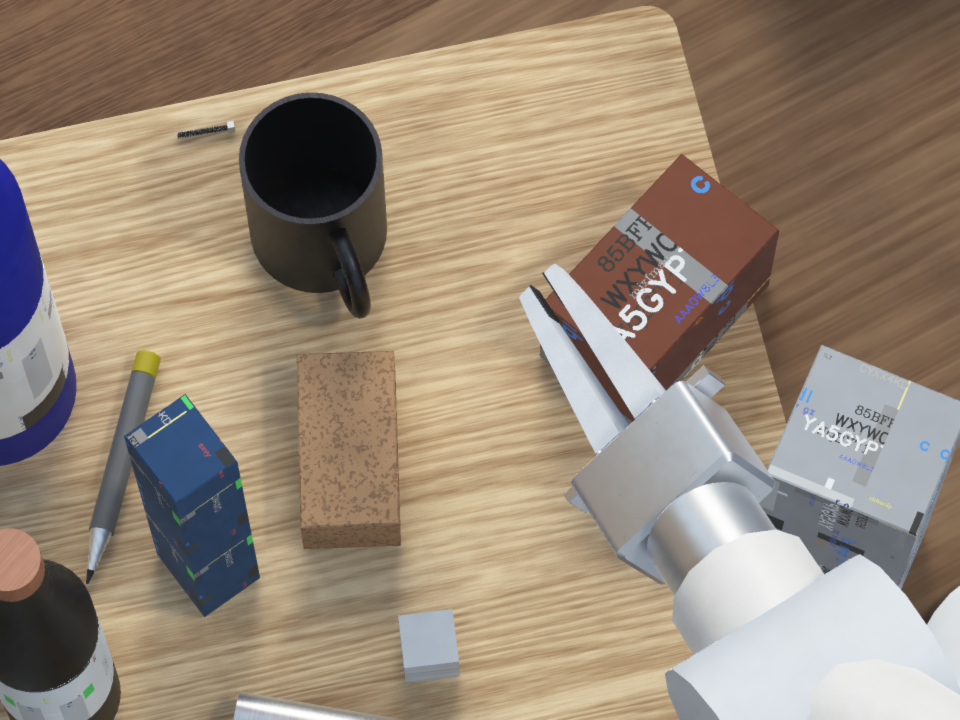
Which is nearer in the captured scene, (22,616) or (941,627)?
(22,616)

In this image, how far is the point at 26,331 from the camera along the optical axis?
1.79 meters

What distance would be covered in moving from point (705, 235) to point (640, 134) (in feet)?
0.41

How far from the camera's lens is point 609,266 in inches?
73.92

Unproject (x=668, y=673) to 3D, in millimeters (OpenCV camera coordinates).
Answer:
(79, 131, 1521)

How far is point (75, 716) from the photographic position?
71.54 inches

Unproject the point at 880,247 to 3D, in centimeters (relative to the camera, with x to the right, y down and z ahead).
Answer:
(21.7, -6.1, 196.6)

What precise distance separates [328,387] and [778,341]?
245 millimetres

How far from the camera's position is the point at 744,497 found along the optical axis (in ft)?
5.18

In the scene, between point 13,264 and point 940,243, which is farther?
point 940,243

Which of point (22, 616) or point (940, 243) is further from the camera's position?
point (940, 243)

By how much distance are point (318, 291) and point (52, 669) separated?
1.013 ft

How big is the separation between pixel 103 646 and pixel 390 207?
1.048 ft

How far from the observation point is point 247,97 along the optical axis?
2.00 m

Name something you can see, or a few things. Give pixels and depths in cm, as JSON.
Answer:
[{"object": "box", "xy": [861, 464], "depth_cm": 171.2}, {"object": "block", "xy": [429, 646], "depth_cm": 185.8}]

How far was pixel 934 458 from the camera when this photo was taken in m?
1.71

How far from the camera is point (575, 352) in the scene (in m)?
1.68

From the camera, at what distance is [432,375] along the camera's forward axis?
1.94 metres
